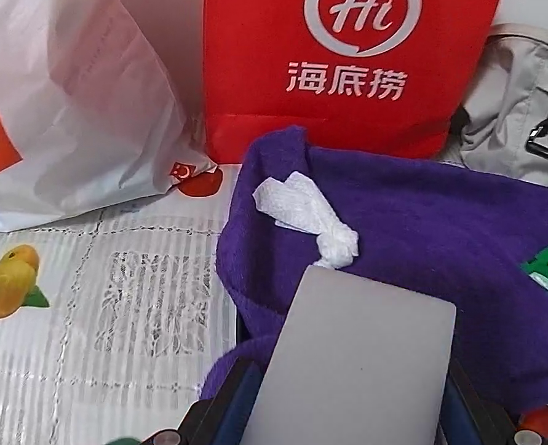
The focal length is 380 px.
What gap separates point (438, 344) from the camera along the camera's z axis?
10.2cm

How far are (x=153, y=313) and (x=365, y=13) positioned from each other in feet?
0.844

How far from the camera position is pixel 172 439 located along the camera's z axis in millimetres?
73

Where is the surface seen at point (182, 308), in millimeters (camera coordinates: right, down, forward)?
(-62, 55, 244)

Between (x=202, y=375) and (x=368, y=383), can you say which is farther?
(x=202, y=375)

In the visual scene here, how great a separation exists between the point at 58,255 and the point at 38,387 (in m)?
0.106

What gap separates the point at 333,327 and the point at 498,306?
0.217 metres

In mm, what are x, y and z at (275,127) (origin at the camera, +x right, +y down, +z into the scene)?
(-1, -82, 320)

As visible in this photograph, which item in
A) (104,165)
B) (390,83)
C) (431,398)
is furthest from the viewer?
(390,83)

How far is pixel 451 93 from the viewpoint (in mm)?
297

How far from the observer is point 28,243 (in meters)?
0.270

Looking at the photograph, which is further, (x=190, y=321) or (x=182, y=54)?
(x=182, y=54)

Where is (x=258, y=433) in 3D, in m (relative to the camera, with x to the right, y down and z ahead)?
(-0.006, 0.055, 0.089)

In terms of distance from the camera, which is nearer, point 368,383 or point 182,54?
point 368,383

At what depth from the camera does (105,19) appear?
200 mm

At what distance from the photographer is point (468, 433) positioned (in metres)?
0.070

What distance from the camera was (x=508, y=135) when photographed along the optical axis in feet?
1.028

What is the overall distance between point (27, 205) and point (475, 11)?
374 mm

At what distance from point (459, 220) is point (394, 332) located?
0.250 m

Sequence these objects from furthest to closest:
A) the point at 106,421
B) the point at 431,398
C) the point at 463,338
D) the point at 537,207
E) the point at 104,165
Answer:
the point at 537,207 > the point at 104,165 > the point at 463,338 > the point at 106,421 > the point at 431,398

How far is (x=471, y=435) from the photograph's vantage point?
6.8 cm

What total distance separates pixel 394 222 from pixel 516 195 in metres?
0.141

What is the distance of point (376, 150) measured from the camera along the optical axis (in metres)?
0.339
